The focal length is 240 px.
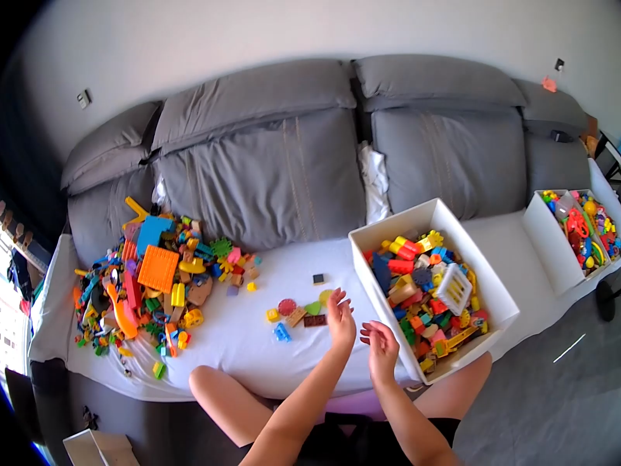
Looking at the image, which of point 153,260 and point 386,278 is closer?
point 386,278

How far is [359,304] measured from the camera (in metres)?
0.652

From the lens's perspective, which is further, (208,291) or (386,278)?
(208,291)

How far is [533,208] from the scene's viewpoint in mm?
634

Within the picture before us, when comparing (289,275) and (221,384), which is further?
(289,275)

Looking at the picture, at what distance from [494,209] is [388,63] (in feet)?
2.219

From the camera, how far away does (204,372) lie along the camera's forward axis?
48.2 centimetres

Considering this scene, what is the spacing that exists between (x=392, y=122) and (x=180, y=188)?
0.754 m

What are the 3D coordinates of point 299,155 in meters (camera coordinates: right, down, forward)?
(-0.034, -0.226, 0.679)

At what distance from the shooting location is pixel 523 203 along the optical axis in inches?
29.32

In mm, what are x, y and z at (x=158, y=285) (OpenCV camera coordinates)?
(-489, 164, 638)

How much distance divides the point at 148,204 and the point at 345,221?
29.96 inches

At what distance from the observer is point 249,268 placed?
75.1cm

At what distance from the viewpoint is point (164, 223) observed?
2.358 feet

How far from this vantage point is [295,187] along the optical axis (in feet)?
2.265

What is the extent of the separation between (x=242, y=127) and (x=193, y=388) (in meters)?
0.797

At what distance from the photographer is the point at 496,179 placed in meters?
0.690

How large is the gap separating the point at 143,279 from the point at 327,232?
63.4 cm

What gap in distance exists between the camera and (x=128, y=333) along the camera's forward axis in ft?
2.015

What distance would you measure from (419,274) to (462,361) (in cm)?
24.6

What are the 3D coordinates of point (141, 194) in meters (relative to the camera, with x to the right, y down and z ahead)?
(-0.681, -0.153, 0.771)
